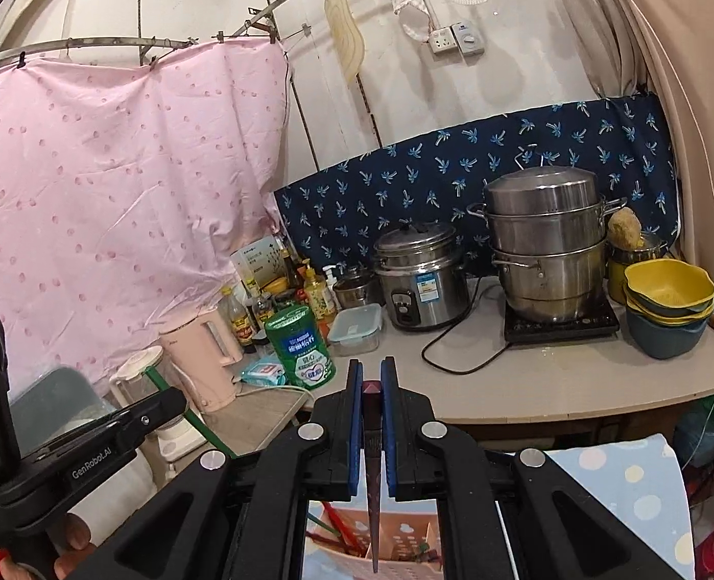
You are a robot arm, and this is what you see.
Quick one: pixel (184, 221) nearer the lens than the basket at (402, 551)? no
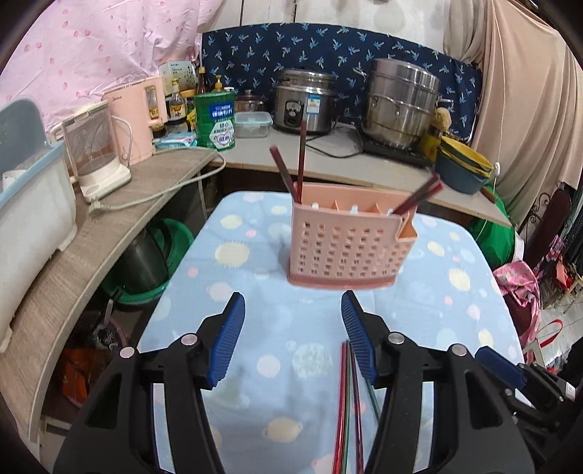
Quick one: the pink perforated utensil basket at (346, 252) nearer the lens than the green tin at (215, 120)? yes
